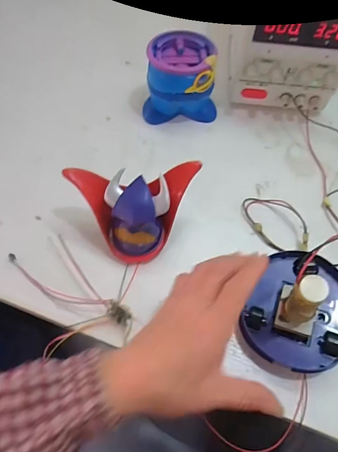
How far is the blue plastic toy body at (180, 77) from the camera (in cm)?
44.9
